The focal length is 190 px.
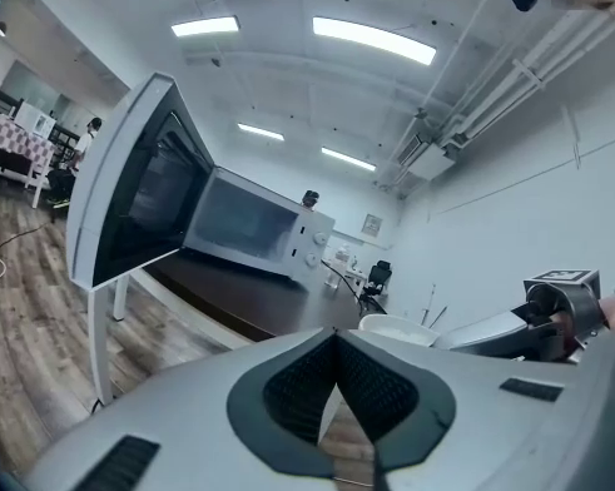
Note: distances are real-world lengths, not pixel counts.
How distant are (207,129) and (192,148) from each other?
210.38 inches

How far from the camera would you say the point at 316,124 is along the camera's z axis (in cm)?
363.7

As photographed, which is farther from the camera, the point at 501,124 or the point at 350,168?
the point at 350,168

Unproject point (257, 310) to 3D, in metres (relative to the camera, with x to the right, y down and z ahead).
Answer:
(-0.090, 0.114, 0.332)

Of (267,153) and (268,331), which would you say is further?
(267,153)

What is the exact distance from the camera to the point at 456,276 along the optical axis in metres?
1.82

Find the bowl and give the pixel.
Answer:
(398,330)

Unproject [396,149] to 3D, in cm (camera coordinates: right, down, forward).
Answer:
(159.8, -177.7, 298.7)

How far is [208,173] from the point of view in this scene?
1.472 feet

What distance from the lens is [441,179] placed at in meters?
2.80

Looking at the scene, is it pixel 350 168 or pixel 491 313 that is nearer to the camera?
pixel 491 313

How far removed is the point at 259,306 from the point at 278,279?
0.25m

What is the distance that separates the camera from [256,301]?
369 mm

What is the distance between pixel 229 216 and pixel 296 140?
4.75 m

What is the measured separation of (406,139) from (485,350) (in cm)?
353.9

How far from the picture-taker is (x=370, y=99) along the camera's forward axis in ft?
7.96

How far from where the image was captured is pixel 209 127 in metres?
4.23

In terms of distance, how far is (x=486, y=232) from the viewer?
1499 millimetres
